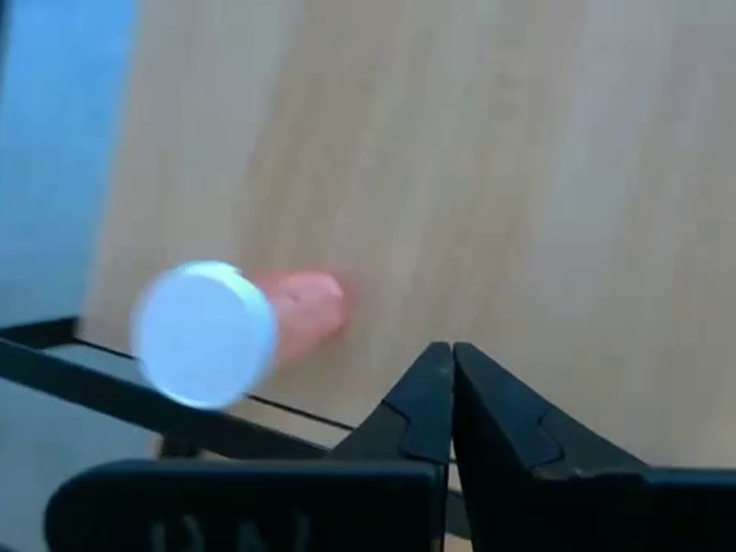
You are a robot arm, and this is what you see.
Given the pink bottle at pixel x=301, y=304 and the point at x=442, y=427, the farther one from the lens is the pink bottle at pixel x=301, y=304.
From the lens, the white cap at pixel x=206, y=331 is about ten centimetres away.
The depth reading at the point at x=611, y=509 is four centimetres.
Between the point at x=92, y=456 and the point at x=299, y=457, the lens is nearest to the point at x=299, y=457.
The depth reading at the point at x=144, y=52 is sixteen centimetres.
